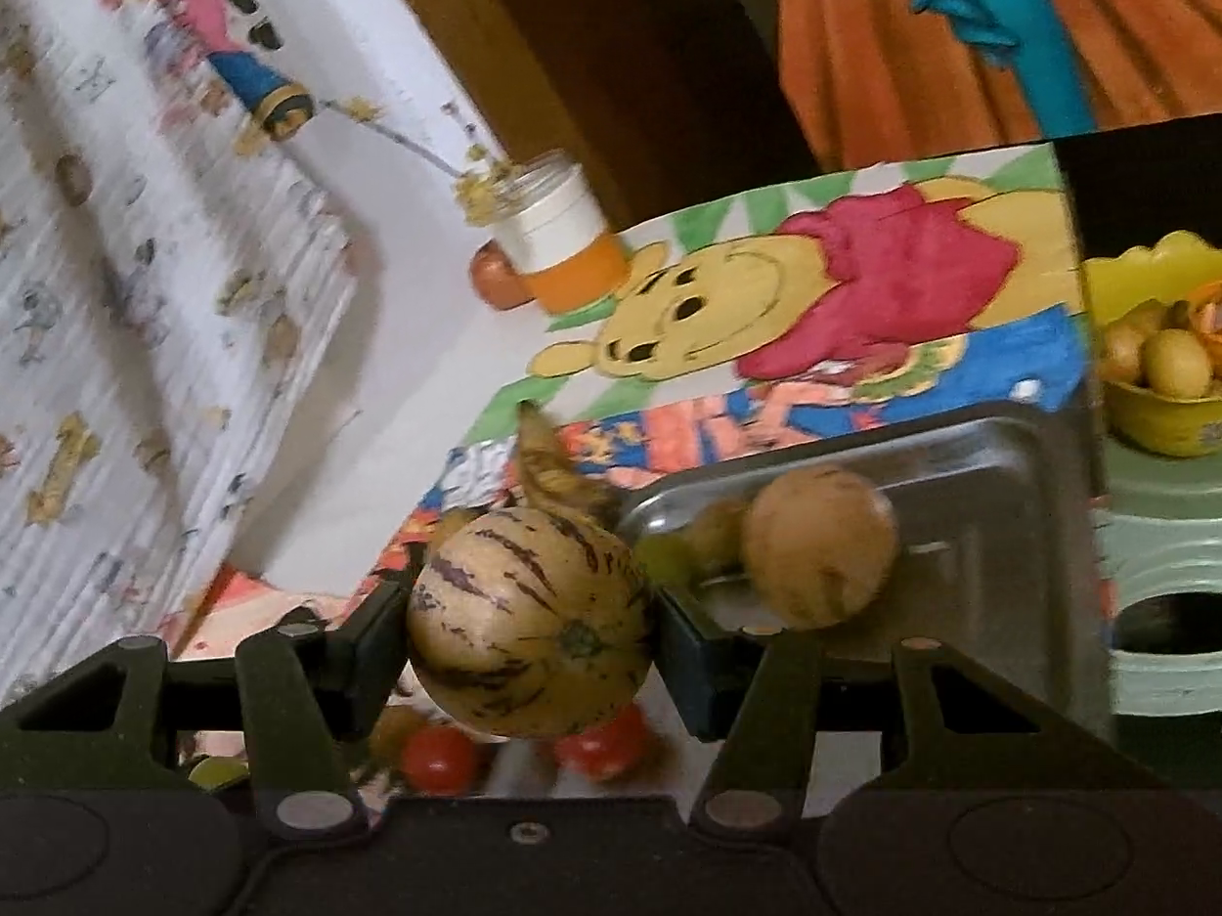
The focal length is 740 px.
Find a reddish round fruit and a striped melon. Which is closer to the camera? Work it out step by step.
Reddish round fruit: at (437, 758), depth ≈ 25.6 cm
Striped melon: at (530, 616), depth ≈ 11.1 cm
Comparison: 11.1 < 25.6
Answer: striped melon
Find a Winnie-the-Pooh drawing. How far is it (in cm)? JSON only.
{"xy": [855, 281], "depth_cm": 37.2}
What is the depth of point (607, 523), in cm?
32.3
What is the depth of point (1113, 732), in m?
0.130
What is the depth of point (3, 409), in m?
0.348
